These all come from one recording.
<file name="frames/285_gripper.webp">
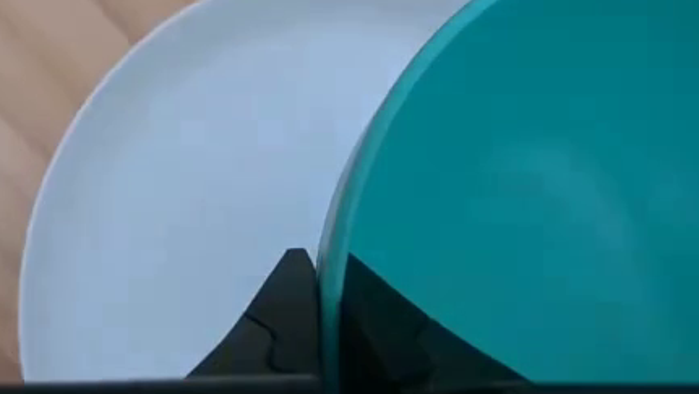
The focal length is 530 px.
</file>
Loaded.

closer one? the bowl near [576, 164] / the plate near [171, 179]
The bowl
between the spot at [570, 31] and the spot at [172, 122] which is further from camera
The spot at [172, 122]
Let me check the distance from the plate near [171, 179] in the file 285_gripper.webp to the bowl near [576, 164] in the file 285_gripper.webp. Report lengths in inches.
About 5.6 in
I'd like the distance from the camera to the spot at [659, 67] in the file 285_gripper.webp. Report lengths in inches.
About 5.6 in
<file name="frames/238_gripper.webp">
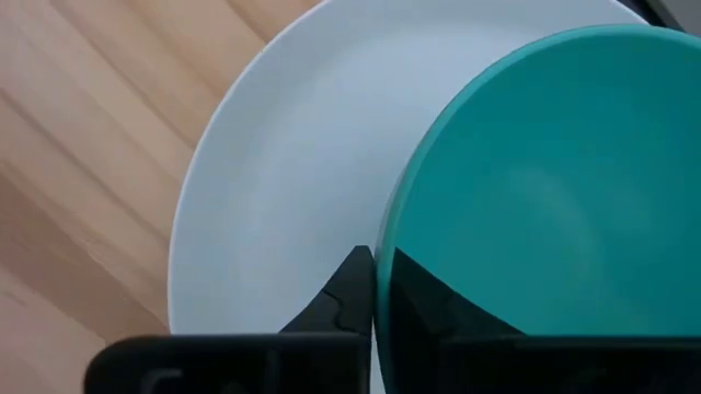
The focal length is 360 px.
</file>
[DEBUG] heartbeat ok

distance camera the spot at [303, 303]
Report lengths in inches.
About 6.2 in
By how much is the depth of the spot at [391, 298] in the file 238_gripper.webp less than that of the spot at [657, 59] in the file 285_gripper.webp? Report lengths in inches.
2.2 in
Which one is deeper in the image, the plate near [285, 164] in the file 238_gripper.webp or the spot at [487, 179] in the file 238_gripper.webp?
The plate near [285, 164] in the file 238_gripper.webp
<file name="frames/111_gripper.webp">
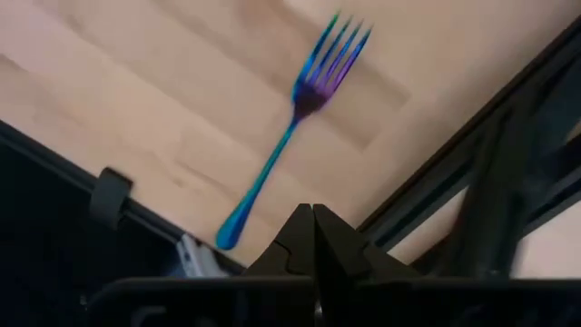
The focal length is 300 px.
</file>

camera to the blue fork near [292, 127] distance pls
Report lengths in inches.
About 7.8 in
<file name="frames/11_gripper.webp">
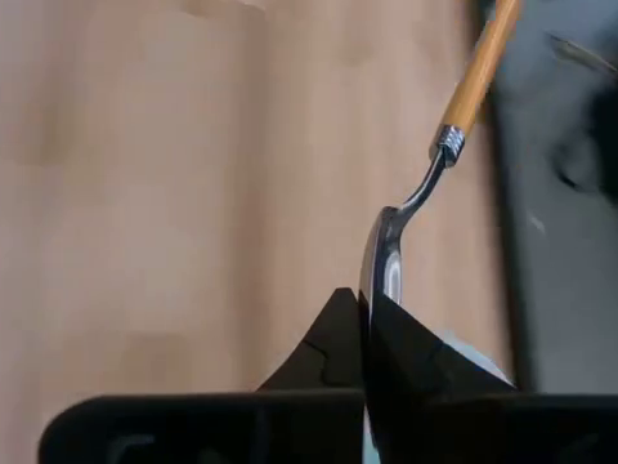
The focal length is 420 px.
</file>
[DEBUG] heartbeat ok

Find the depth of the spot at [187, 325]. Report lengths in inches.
About 11.2 in
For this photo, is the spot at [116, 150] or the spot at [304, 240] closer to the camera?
The spot at [116, 150]
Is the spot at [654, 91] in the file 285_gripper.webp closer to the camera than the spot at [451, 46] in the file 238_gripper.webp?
Yep
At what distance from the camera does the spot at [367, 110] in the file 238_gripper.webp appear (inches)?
About 6.6 in
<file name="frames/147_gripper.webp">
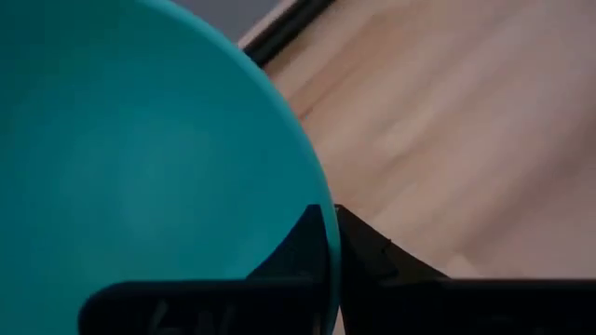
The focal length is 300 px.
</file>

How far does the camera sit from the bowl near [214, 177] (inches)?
About 4.9 in
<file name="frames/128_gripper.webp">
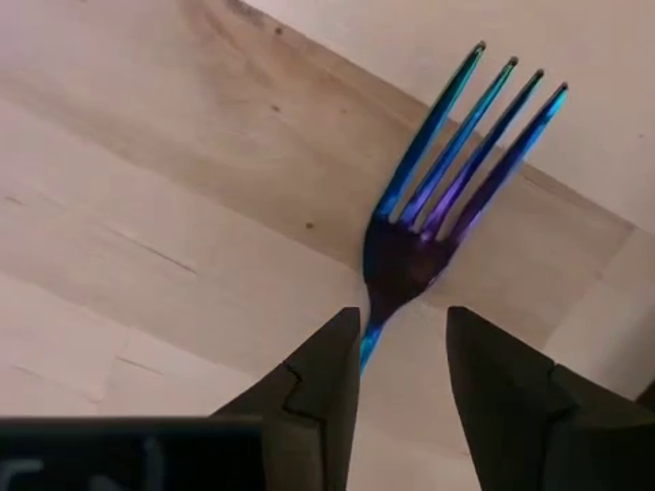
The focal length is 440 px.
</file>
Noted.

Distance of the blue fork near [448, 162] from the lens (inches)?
About 4.0 in
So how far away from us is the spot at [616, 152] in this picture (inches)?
About 3.8 in
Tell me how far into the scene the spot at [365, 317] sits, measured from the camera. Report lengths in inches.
About 4.8 in
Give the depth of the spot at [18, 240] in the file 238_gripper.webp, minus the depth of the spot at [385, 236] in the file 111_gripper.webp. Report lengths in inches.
-2.7 in
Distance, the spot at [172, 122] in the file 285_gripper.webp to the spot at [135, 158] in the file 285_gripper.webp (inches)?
About 0.8 in
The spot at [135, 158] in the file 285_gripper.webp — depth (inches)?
About 7.7 in
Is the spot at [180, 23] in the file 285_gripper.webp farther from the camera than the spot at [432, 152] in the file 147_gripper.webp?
Nope
